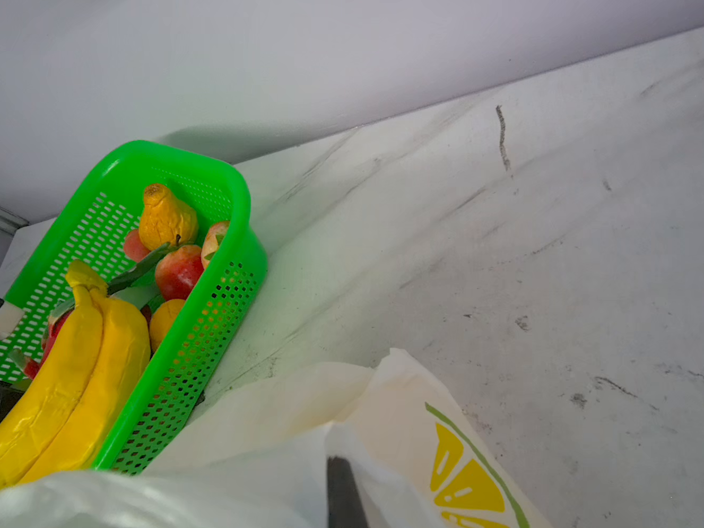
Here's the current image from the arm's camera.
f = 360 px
Compute the depth of the surface at column 35, row 422 in camera coordinates. I need it in centimeters.
=> 23.0 centimetres.
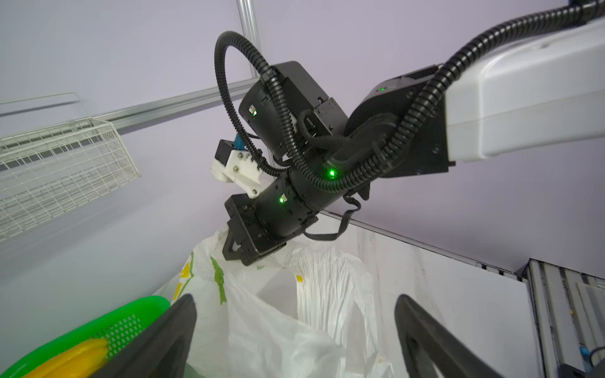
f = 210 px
Compute the depth of the white plastic bag seen at column 327, row 294 in camera coordinates. I need it in centimeters.
=> 20.6 centimetres.
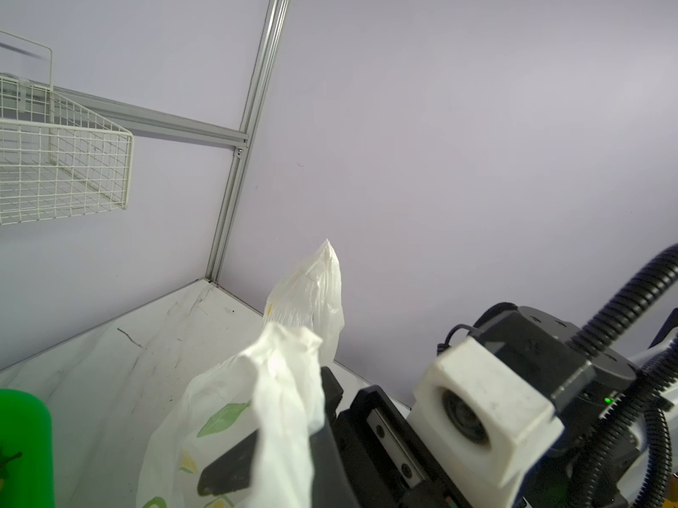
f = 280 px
Compute the depth of the surface at column 432, row 280 in camera coordinates. I need it in centimeters.
=> 69.2 centimetres.
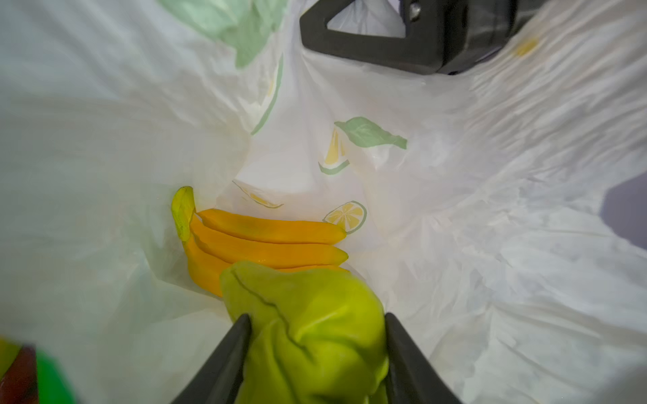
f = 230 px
Compute the depth of the surface at column 315, row 330 in camera coordinates. I need it in centimeters.
=> 7.6 centimetres.
